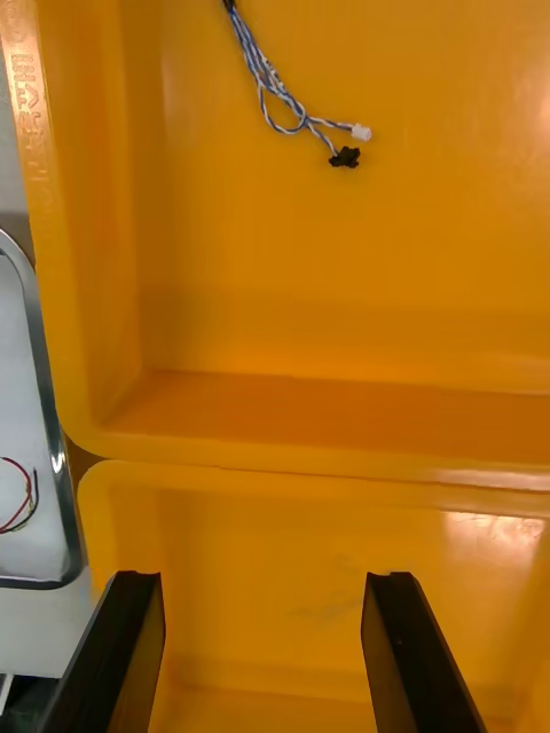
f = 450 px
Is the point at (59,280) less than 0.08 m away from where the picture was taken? no
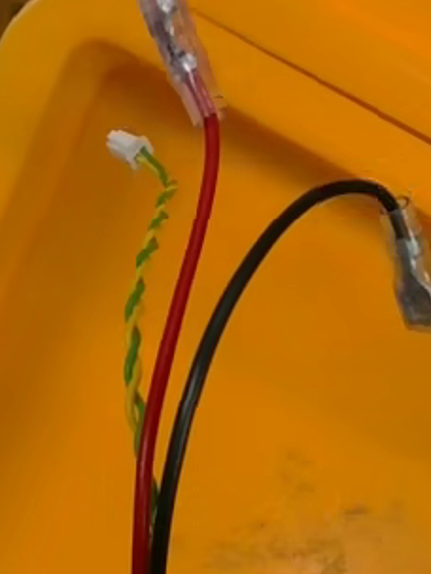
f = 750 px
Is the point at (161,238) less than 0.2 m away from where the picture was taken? no
